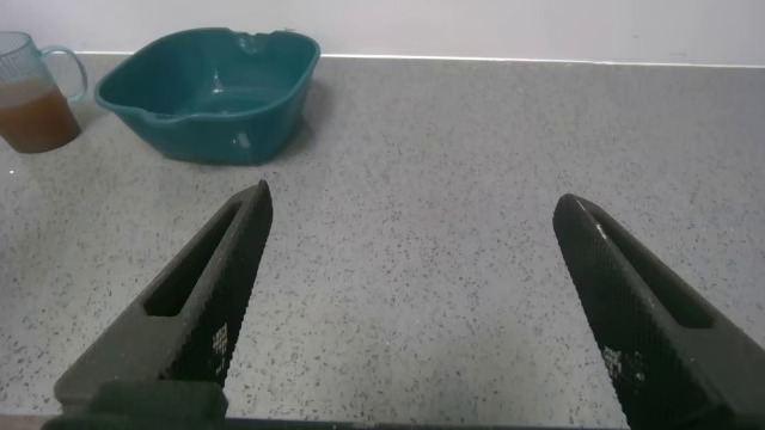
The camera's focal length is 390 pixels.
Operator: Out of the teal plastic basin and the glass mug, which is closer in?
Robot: the glass mug
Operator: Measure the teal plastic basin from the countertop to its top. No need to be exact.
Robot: 8 cm
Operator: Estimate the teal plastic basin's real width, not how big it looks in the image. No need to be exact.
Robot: 20 cm
